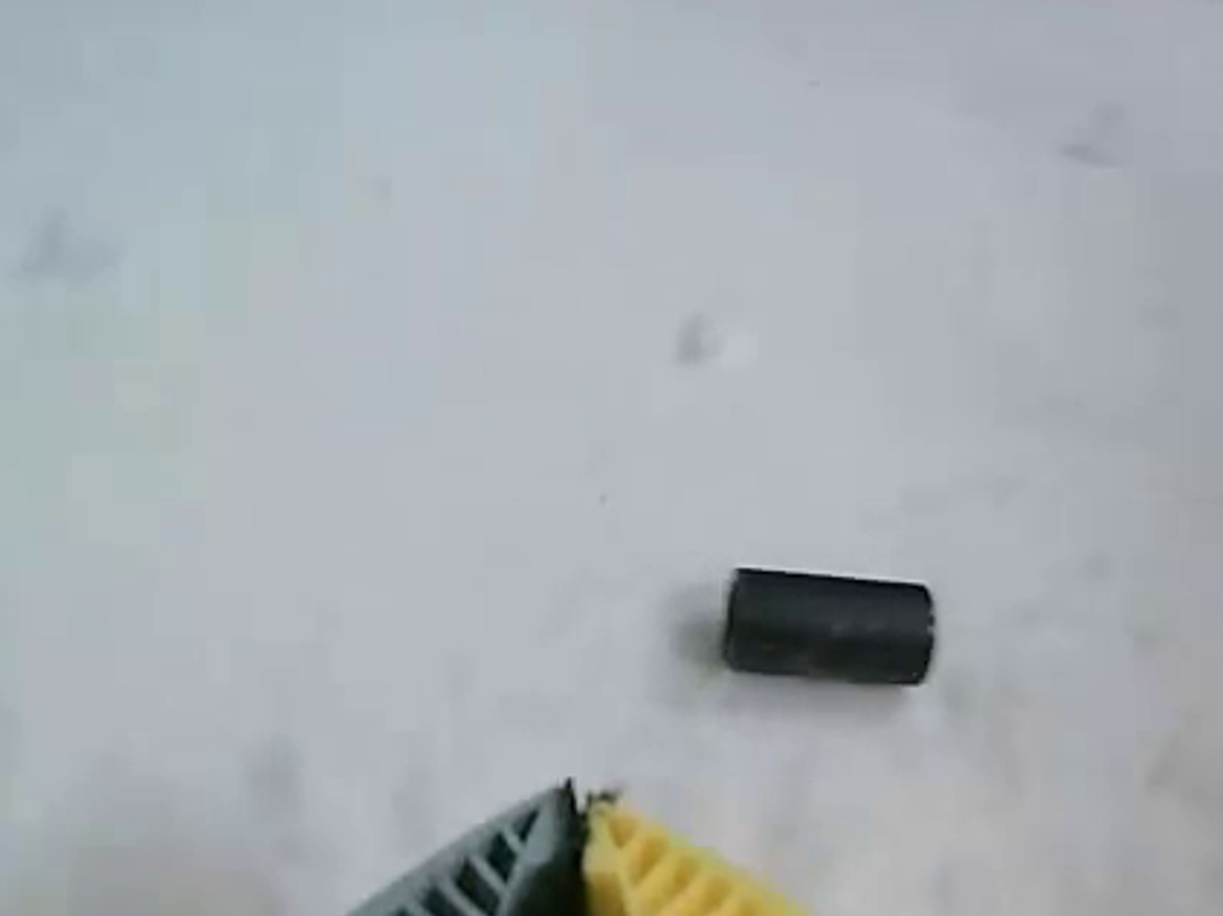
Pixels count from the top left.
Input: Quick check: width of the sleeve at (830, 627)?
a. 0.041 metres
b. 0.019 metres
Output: b. 0.019 metres
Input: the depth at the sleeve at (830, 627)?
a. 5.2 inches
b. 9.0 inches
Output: b. 9.0 inches
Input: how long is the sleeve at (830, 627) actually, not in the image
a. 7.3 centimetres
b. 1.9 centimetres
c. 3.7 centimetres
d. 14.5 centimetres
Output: c. 3.7 centimetres
